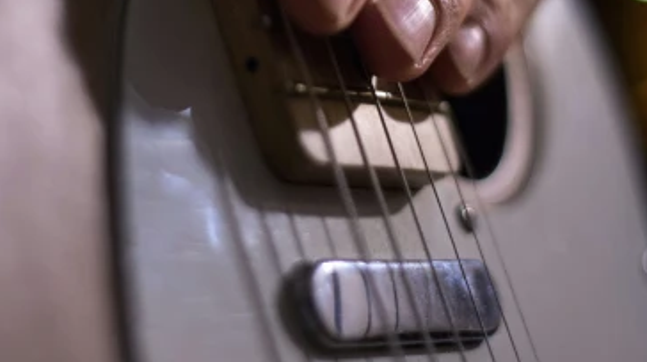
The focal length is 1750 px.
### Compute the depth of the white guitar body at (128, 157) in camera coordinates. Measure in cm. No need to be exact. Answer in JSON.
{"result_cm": 50}

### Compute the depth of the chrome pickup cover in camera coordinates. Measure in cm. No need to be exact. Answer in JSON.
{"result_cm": 56}

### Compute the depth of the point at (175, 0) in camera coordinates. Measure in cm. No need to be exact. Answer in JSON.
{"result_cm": 55}

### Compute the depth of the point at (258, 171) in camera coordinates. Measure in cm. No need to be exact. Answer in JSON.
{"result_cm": 55}

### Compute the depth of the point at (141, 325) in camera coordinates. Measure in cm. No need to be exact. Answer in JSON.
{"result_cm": 49}

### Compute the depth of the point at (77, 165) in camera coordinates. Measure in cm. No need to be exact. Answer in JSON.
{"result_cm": 50}

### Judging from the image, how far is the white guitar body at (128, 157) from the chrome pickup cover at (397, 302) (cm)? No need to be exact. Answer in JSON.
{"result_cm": 11}

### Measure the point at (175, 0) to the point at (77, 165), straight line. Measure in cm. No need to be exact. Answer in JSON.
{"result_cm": 7}

